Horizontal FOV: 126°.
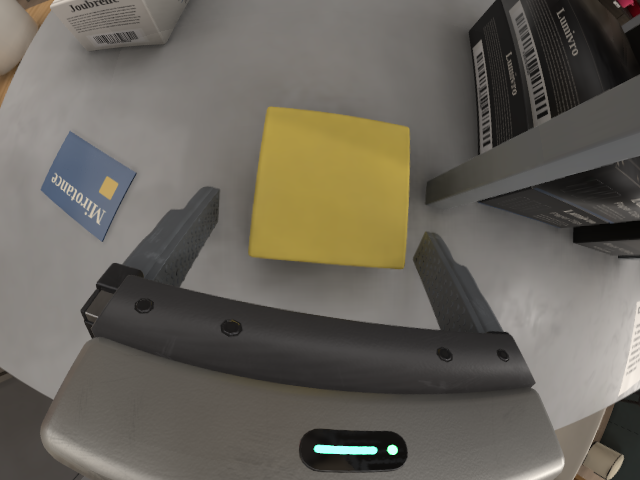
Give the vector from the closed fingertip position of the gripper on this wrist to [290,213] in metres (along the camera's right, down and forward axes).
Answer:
(-0.015, -0.004, -0.021)

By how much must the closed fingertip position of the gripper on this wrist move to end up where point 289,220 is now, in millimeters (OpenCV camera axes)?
(-15, -1, -21)

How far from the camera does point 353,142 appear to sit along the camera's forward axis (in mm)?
137

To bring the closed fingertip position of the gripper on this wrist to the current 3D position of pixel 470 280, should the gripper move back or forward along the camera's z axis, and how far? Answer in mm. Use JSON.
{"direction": "back", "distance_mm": 34}

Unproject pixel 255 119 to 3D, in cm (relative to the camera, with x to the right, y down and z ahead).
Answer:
(-4.3, -8.1, 18.1)

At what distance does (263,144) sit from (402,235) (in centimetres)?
8.0

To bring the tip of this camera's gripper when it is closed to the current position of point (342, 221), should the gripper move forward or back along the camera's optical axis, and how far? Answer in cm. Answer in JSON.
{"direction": "back", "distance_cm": 1.9}

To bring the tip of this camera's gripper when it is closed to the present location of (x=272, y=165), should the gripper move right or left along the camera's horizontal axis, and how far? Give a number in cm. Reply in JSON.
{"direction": "left", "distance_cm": 2.4}

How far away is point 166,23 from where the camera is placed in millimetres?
162

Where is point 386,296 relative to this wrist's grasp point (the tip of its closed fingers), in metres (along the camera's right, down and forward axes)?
(0.042, 0.045, 0.034)

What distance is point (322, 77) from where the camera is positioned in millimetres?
188

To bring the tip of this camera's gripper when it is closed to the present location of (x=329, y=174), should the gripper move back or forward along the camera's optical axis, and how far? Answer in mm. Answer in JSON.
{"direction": "back", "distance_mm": 18}

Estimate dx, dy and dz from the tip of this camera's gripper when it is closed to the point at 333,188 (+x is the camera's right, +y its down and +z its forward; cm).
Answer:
(0.5, -1.6, -1.8)

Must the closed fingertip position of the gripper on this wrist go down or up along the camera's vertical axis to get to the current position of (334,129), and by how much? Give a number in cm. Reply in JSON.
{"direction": "up", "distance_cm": 4.6}

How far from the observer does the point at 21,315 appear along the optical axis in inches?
5.88

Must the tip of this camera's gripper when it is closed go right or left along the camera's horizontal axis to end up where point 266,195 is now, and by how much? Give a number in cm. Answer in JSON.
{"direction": "left", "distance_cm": 2.6}

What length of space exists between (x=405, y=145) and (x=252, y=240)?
0.09 m

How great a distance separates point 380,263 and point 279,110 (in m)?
0.09

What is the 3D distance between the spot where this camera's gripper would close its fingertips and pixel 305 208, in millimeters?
23

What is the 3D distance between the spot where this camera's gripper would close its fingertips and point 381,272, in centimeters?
5.9
